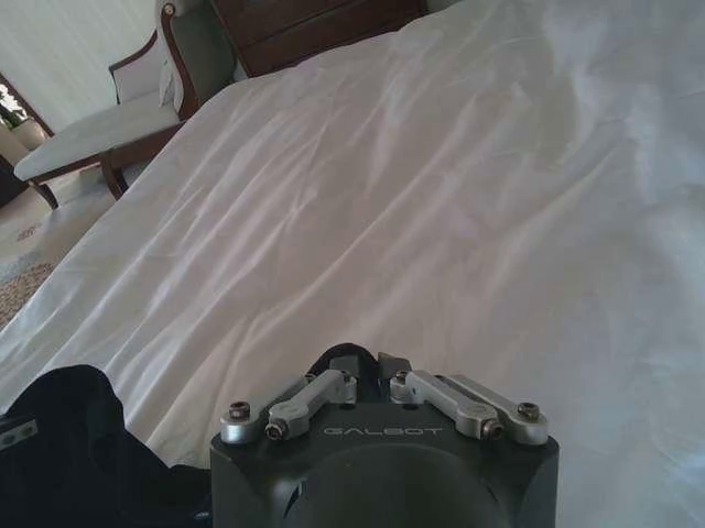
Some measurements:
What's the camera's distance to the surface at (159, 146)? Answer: Its depth is about 1394 millimetres.
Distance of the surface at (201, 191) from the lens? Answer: Maybe 767 millimetres.
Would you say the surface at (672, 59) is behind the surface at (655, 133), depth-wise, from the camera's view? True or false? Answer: True
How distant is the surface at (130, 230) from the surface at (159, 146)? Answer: I'd say 762 millimetres.
